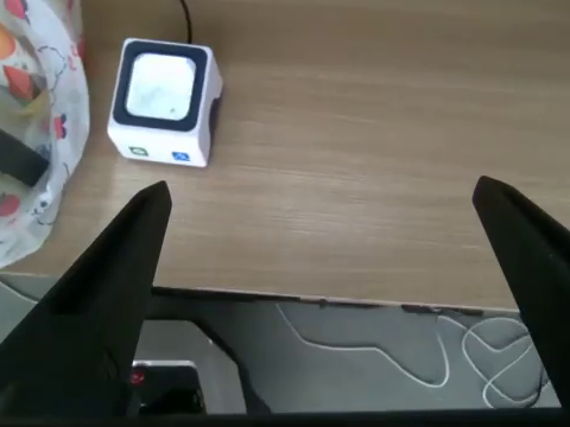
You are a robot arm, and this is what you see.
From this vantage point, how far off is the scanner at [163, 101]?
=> 38.7 centimetres
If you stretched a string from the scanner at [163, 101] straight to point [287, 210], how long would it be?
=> 16.8 centimetres
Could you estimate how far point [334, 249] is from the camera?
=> 41.2 centimetres
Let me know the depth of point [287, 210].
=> 42.2 centimetres
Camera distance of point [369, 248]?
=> 41.3 centimetres
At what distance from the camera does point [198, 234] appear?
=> 41.4 centimetres
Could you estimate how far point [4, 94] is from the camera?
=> 40.4 centimetres
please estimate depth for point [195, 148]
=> 39.2 centimetres
